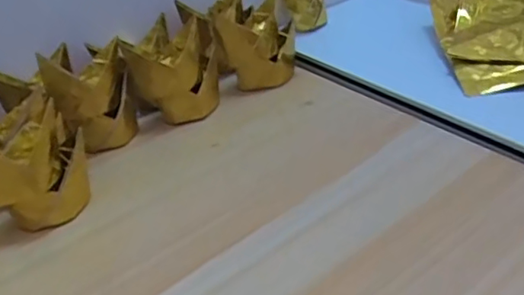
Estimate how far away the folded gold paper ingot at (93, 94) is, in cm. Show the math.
Edges: (98, 50), (123, 145)
True size ≈ 6.9 cm
Size in pixels = sqrt((123 - 98)^2 + (145 - 50)^2) = 98 px
Focal length ≈ 600 px
Distance from the camera = focal length * true size / size in pixels = 600 * 6.9 / 98 = 42.2 cm
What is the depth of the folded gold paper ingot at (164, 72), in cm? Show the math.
Edges: (158, 28), (188, 122)
True size ≈ 7.4 cm
Size in pixels = sqrt((188 - 158)^2 + (122 - 28)^2) = 99 px
Distance from the camera = focal length * true size / size in pixels = 600 * 7.4 / 99 = 44.8 cm
